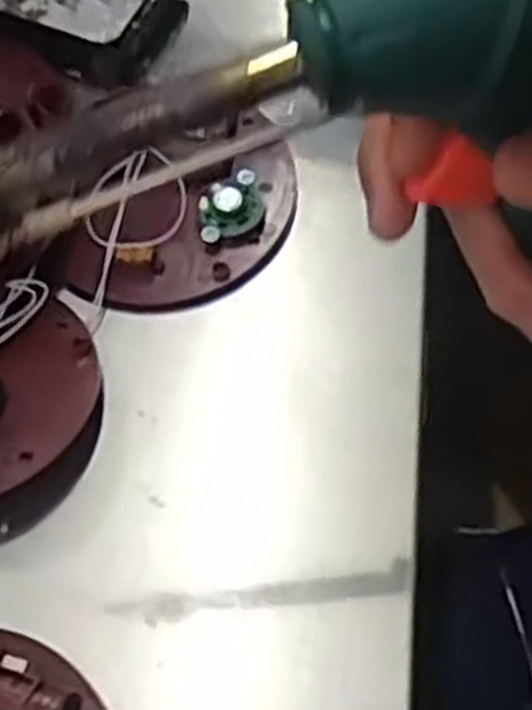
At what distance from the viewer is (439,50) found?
0.683 ft

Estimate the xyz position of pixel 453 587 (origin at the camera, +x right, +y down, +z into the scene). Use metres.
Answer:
(0.096, 0.118, 0.511)

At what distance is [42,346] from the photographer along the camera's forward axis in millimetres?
427

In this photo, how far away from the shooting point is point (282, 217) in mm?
444

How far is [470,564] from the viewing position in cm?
52.5

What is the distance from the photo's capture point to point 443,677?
49.9 centimetres

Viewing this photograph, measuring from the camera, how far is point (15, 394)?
0.410 meters

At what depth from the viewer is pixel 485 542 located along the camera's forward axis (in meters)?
0.550

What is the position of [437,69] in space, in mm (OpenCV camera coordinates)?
(37, -62, 213)

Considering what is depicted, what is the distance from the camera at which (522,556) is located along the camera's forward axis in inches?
20.92

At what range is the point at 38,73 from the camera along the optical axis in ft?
1.708

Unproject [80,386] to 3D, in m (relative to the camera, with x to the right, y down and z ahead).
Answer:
(-0.076, 0.013, 0.416)
